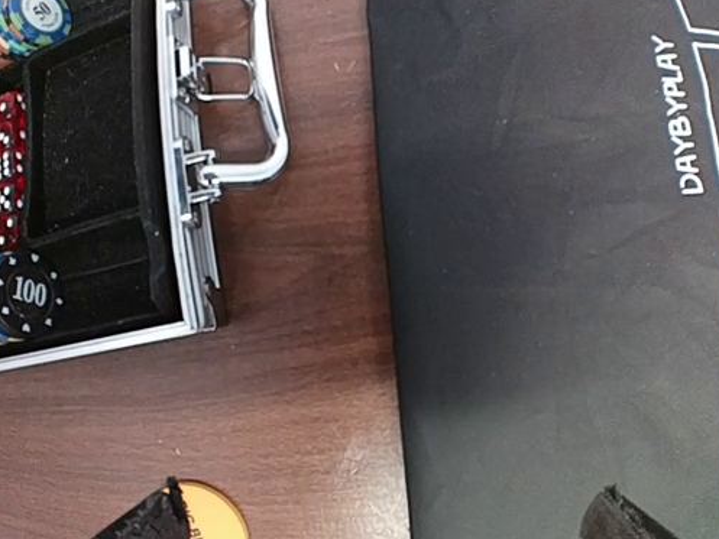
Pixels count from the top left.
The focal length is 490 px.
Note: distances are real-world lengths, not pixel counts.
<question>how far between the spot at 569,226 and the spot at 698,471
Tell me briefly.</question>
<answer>12.3 cm or so.</answer>
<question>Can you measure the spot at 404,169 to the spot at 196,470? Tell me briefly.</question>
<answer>~15.2 cm</answer>
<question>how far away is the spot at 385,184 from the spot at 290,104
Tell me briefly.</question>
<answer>Roughly 5.5 cm.</answer>
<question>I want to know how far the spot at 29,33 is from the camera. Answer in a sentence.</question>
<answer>The spot at 29,33 sits about 18.0 cm away.</answer>
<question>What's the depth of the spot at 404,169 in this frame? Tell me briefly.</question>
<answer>17.9 cm.</answer>
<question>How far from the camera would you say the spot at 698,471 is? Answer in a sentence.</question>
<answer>I'd say 16.1 cm.</answer>
